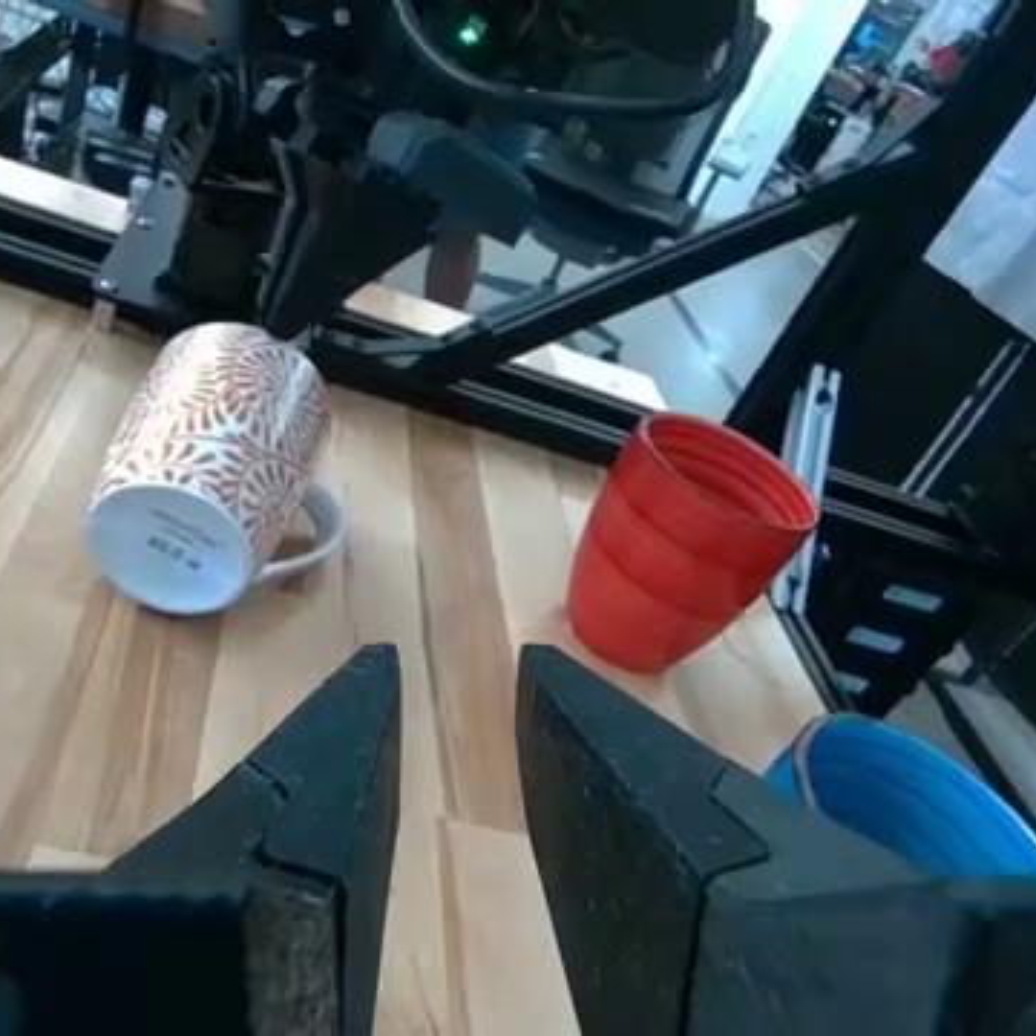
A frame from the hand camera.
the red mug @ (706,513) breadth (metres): 0.080
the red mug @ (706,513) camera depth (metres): 0.386
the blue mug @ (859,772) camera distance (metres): 0.299
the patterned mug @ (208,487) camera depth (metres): 0.331
